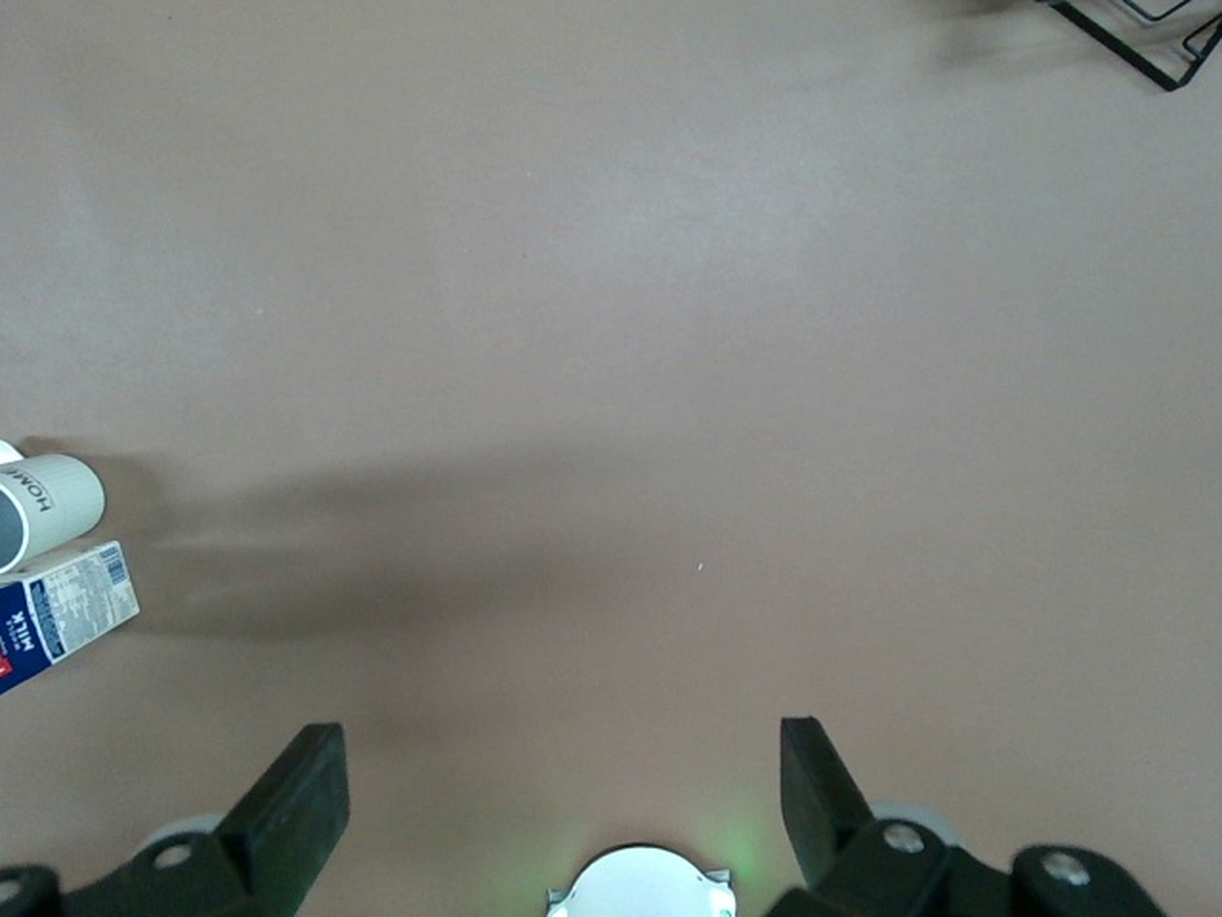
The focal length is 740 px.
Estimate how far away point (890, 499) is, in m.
0.652
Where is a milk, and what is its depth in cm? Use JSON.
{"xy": [58, 608], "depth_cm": 57.5}
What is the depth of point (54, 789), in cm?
70.2
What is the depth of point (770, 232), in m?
0.607
